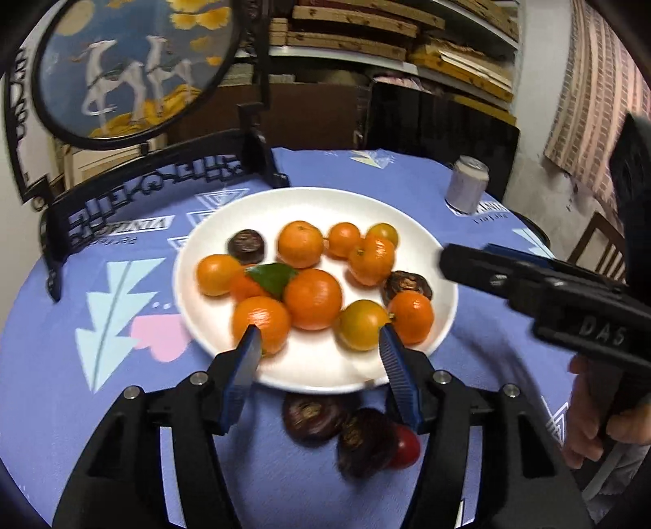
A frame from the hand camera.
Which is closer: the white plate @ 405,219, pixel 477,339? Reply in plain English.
Measured from the camera, the closer of the white plate @ 405,219 and pixel 477,339 is pixel 477,339.
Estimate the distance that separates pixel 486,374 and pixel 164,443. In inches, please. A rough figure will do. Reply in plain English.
Taking depth into account, pixel 486,374 and pixel 164,443 are 10 inches apart.
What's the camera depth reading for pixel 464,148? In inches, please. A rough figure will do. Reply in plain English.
The camera depth at pixel 464,148 is 39 inches.
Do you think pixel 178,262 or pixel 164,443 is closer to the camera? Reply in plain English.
From the camera's viewpoint, the closer of pixel 178,262 and pixel 164,443 is pixel 164,443.
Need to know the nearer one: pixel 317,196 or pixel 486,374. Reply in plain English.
Of pixel 317,196 and pixel 486,374, the camera is closer to pixel 486,374.
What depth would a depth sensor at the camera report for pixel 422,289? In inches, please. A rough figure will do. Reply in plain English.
The estimated depth of pixel 422,289 from the camera is 8 inches.
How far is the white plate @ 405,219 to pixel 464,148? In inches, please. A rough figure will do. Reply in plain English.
The distance from the white plate @ 405,219 to pixel 464,148 is 42 inches.
